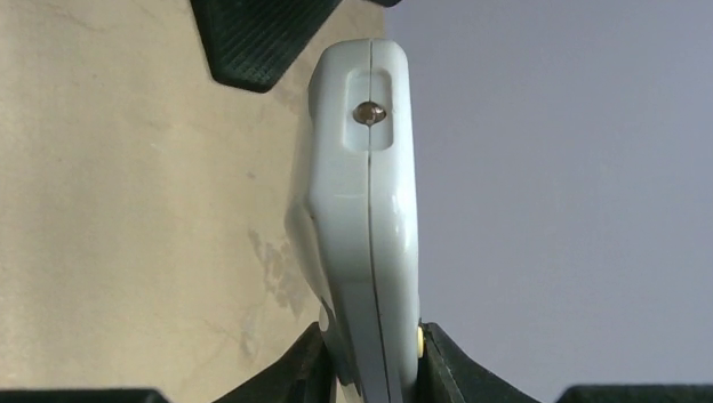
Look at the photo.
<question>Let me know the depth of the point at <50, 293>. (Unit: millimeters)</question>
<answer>Looks like 314 millimeters.</answer>
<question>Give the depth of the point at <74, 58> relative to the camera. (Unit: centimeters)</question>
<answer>The point at <74, 58> sits about 34.7 centimeters away.</answer>
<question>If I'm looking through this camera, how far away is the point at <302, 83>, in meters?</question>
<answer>Maybe 0.584 meters.</answer>
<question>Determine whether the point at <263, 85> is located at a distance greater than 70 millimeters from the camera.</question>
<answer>yes</answer>
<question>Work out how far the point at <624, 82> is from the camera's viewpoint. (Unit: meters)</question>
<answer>About 0.664 meters from the camera.</answer>
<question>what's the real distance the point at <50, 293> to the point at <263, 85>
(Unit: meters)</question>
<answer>Around 0.287 meters, point to point.</answer>
